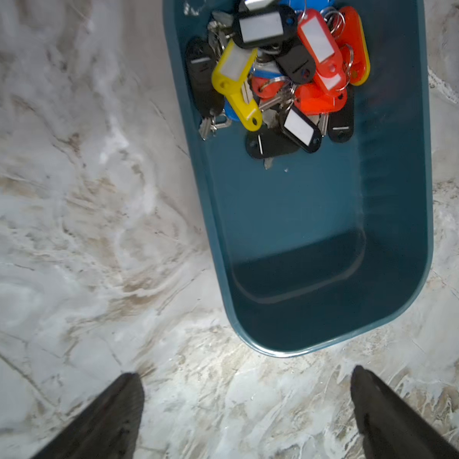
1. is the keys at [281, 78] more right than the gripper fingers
yes
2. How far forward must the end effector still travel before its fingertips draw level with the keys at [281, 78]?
164 mm
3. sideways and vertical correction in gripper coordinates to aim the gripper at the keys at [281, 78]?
right: 26 mm, up: 101 mm
